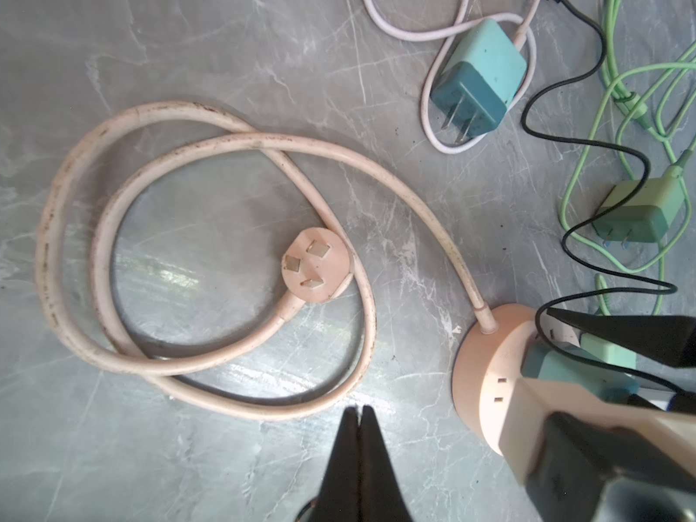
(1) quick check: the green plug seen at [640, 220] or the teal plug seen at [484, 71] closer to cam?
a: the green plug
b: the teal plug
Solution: b
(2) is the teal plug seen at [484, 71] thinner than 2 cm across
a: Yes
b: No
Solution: b
